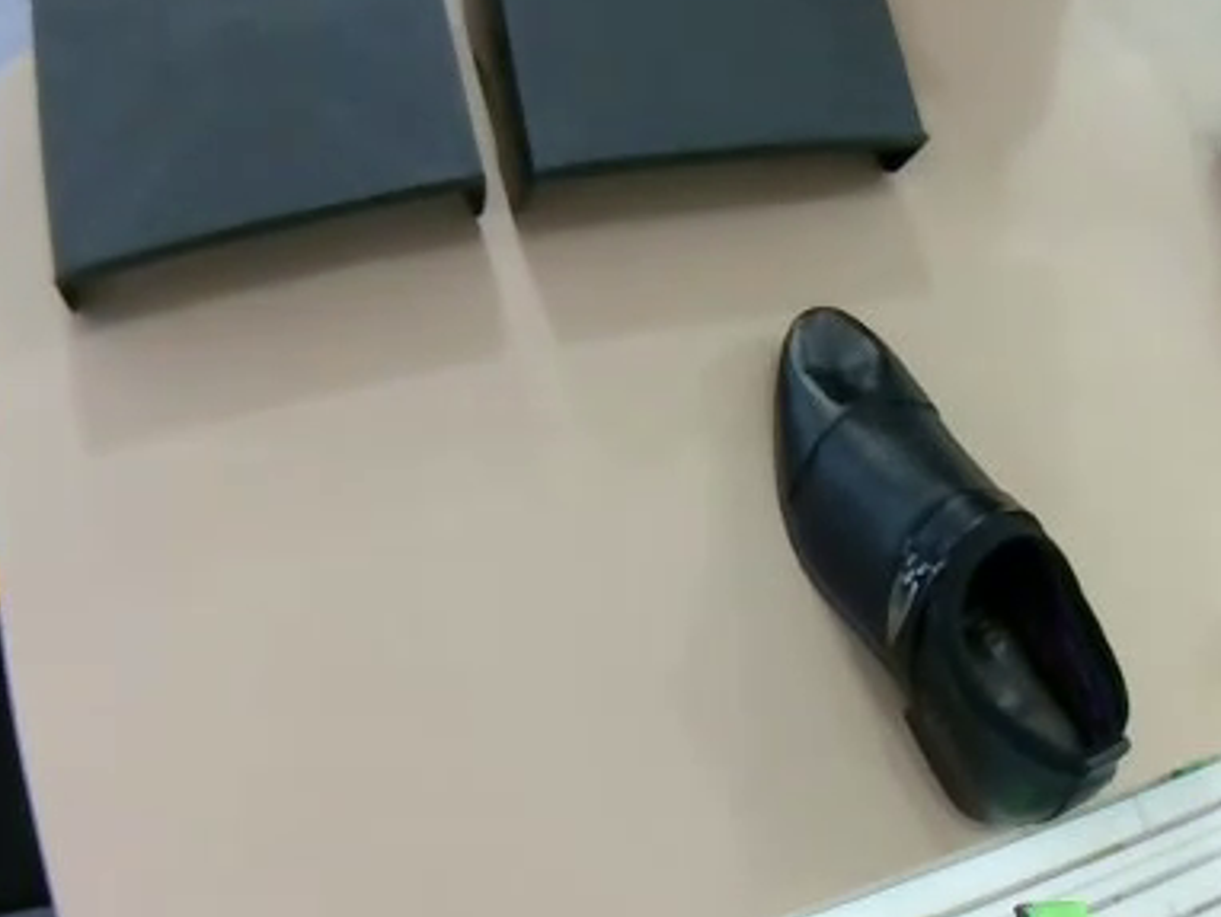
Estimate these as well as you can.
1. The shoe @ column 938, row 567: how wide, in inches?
Roughly 3.7 inches
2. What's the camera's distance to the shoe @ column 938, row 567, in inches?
Roughly 19.3 inches
